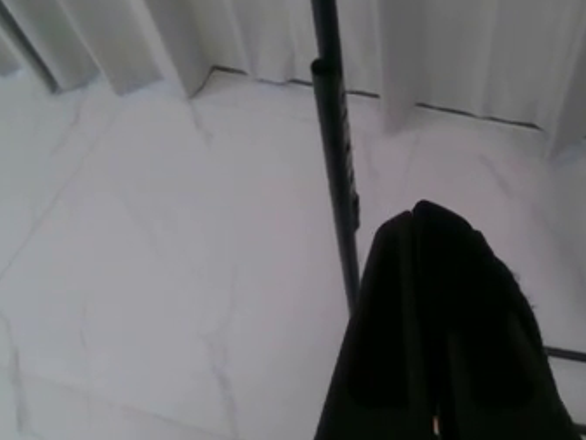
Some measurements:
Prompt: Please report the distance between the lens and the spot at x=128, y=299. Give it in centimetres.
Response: Approx. 129 cm.

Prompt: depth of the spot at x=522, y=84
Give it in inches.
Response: Approx. 51 in.

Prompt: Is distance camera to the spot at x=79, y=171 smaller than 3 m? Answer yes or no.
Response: Yes.

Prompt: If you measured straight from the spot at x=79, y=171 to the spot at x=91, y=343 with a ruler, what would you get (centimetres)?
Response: Approx. 47 cm.

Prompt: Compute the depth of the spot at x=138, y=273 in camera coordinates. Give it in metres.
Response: Approx. 1.32 m.

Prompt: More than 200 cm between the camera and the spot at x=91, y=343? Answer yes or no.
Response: No.

